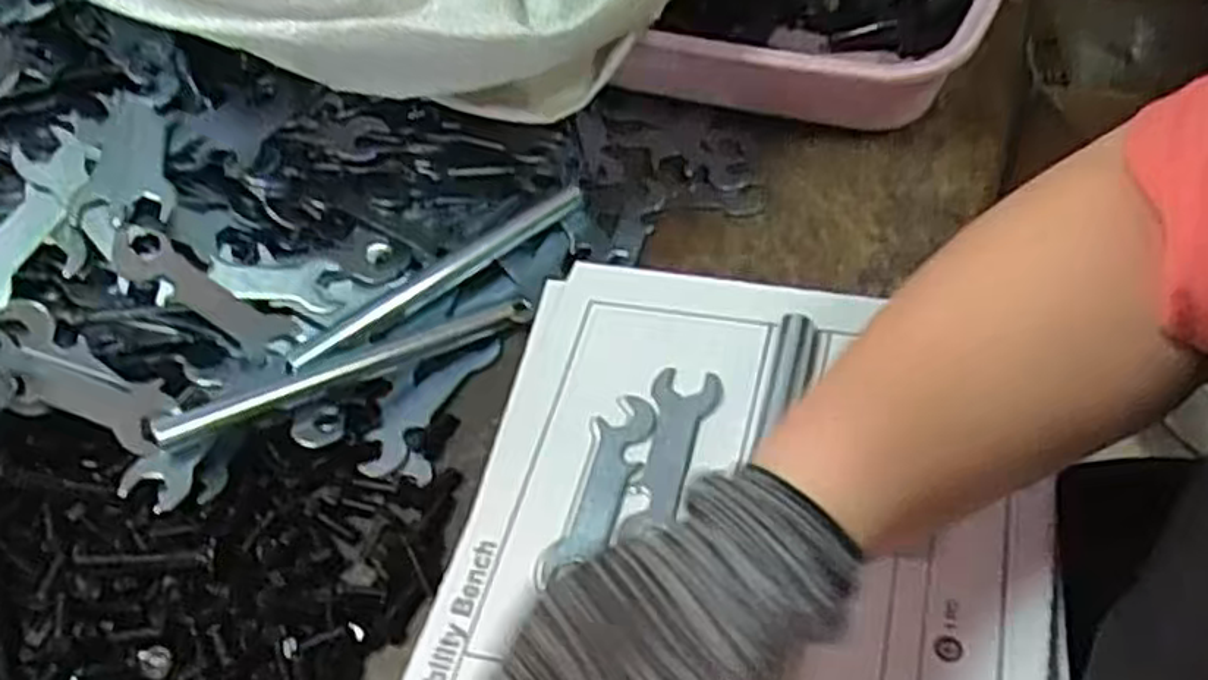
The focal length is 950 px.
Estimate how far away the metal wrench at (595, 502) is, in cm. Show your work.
Edges: (626, 395), (555, 574)
True span across the line of sight ≈ 7.9 cm
Span in the image = √((626 - 555)² + (574 - 395)²) = 193 px
Depth = focal length · true span / span in the image = 950 · 7.9 / 193 = 38.9 cm
